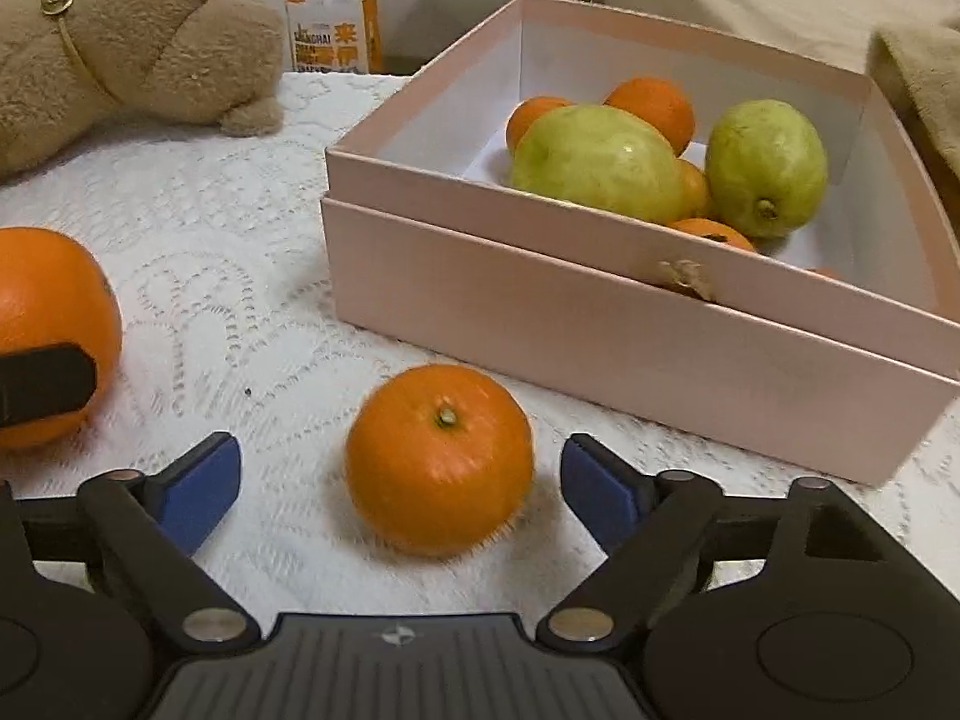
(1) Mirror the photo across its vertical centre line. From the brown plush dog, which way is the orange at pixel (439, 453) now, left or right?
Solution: left
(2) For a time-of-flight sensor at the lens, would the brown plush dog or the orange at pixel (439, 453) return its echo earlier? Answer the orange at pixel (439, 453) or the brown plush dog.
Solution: the orange
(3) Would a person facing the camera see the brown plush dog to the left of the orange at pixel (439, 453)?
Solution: no
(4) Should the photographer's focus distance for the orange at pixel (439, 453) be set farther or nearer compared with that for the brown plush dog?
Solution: nearer
